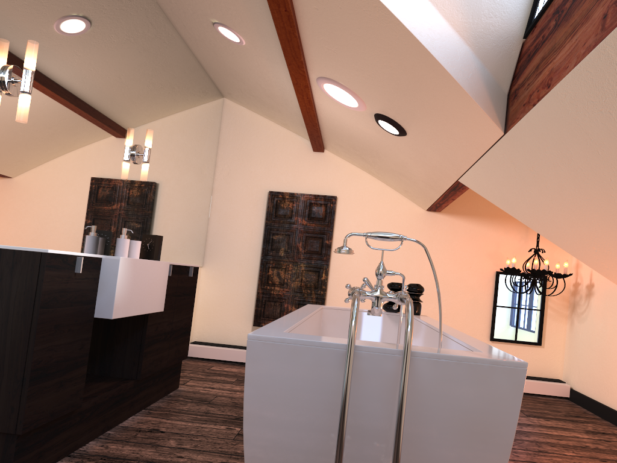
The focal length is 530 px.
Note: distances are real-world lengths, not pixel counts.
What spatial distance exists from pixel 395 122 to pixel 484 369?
202 centimetres

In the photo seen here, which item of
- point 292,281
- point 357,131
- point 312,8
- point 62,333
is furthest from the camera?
point 292,281

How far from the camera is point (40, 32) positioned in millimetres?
2307

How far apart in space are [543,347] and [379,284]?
3.62m

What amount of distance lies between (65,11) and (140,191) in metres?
1.24

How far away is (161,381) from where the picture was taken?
3.29 meters

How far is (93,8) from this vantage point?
2.72 m

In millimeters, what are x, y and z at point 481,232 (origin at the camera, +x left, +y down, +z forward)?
(-1595, -188, 4916)

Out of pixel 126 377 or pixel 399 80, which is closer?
pixel 399 80

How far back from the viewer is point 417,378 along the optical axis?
153cm

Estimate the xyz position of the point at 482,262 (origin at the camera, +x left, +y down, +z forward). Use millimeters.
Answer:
(-1594, 89, 4894)

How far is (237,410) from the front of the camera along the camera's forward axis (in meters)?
3.22

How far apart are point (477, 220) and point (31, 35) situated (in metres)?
3.87

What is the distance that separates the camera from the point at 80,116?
268cm

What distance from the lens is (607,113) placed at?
163cm

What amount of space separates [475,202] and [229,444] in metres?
3.34

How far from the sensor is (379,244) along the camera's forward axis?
16.4 ft

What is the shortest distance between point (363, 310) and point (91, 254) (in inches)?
75.9

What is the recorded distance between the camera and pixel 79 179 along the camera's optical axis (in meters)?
2.73

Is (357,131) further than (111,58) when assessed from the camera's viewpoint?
Yes

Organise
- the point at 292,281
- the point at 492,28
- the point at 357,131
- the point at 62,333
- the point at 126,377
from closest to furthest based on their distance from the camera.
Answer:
the point at 62,333 < the point at 492,28 < the point at 126,377 < the point at 357,131 < the point at 292,281

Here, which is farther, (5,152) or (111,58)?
(111,58)

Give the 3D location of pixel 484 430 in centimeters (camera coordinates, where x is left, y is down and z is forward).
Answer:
(-51, 51, 155)
